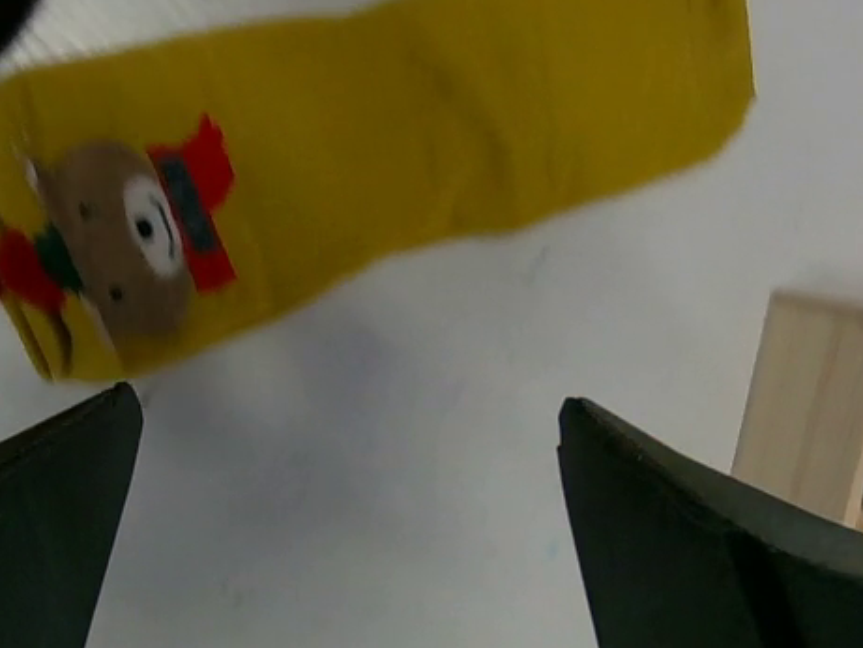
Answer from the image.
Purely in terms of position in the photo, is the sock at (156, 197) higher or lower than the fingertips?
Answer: higher
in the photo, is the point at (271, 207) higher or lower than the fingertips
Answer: higher
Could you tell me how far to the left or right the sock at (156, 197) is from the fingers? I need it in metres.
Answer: 0.055 m to the left
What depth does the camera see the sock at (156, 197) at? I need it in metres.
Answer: 0.200 m
